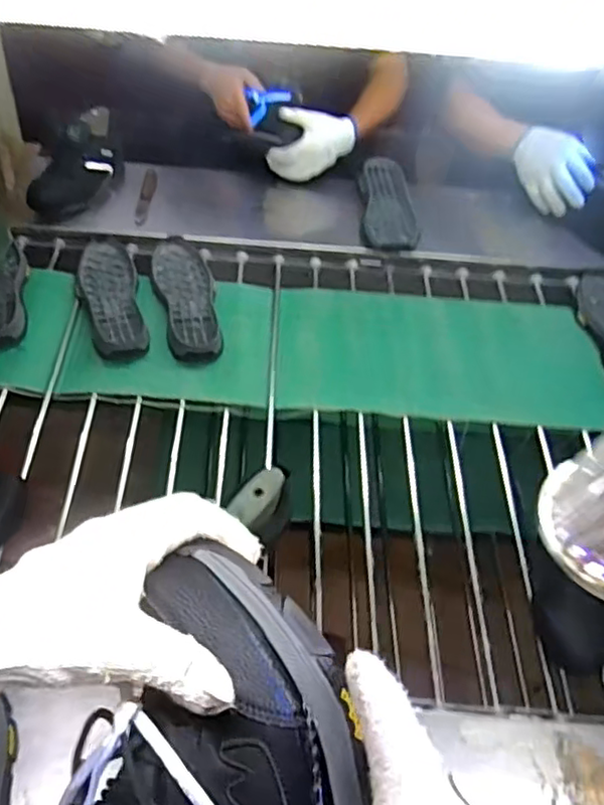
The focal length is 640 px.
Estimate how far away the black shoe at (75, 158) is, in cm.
122.9
